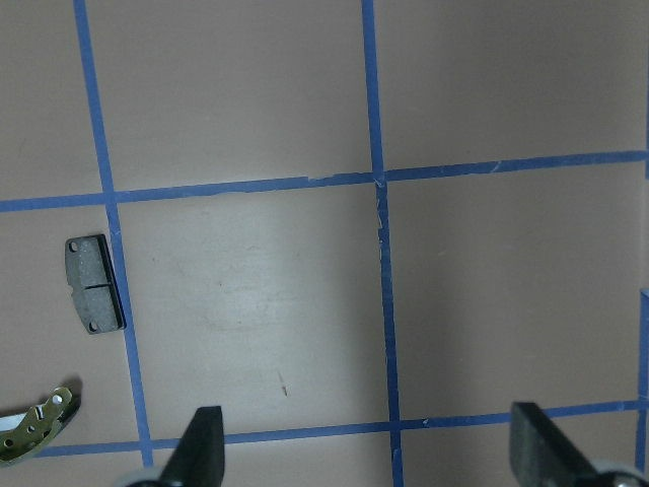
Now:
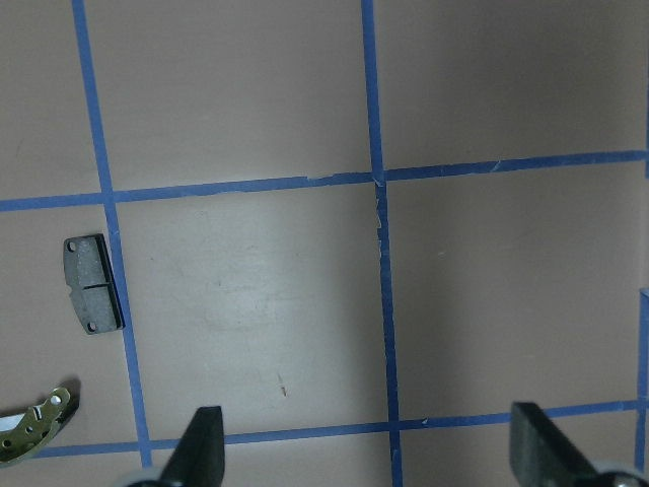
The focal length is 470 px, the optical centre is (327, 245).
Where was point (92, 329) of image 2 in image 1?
[94, 329]
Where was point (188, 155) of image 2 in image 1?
[189, 156]
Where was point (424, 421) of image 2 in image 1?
[424, 421]
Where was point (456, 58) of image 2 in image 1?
[457, 59]
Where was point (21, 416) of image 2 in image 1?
[23, 415]
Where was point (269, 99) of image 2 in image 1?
[270, 100]
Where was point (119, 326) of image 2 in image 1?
[120, 326]
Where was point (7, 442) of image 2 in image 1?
[9, 442]
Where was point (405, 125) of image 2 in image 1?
[405, 125]
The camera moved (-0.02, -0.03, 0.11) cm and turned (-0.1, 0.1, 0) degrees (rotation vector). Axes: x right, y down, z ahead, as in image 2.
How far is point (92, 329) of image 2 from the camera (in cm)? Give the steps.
Same point in image 1: (94, 329)
Lens distortion: small
With the camera's turn undone = (94, 329) rotated by (0.1, -0.1, 0) degrees = (93, 328)
Disparity in x = 93 − 92 = 1 px, too small to triangulate
Depth ≈ 43.1 cm
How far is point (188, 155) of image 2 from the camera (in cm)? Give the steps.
Same point in image 1: (189, 156)
Lens distortion: small
With the camera's turn undone = (189, 156) rotated by (0.1, -0.1, 0) degrees = (188, 155)
Disparity in x = 188 − 188 = 0 px, too small to triangulate
Depth ≈ 41.4 cm
